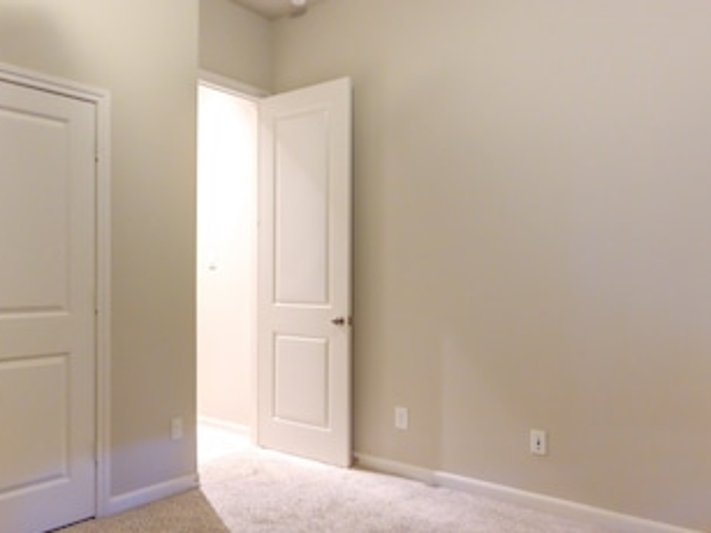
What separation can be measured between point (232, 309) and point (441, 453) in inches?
75.1

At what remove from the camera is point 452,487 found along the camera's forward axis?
3602 millimetres

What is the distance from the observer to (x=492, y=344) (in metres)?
3.53

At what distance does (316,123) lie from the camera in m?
3.98

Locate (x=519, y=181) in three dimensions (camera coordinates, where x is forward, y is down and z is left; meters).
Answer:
(3.47, -0.44, -0.80)

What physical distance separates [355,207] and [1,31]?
7.41 ft

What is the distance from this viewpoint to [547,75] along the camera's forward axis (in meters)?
3.42

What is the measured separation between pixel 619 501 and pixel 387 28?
2.83 meters

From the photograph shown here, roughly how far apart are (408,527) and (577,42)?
2482 mm

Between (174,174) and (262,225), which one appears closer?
(174,174)

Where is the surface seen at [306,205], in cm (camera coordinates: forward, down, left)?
(400, -39, 34)

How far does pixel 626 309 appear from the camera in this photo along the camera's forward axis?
126 inches

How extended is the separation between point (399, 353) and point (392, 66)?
1727mm

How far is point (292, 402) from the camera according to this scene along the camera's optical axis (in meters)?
4.03

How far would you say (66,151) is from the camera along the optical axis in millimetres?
2648

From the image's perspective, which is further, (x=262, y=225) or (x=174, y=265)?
(x=262, y=225)

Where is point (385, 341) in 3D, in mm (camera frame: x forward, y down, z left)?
(3879, 460, -142)

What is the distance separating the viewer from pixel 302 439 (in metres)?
4.00

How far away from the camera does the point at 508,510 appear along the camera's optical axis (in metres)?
3.34

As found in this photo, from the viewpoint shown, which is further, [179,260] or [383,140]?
[383,140]

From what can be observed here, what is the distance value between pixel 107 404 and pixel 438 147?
230cm
